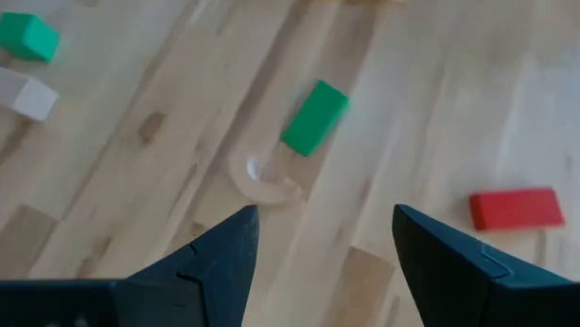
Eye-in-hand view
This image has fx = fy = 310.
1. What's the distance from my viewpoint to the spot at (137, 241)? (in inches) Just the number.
9.8
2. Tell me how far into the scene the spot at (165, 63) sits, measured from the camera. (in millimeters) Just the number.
292
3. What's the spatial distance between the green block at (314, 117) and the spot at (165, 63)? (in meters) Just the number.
0.152
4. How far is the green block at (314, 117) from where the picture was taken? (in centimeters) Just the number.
25.9
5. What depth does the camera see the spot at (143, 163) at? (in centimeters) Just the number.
26.6
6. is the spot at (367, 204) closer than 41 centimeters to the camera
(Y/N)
Y
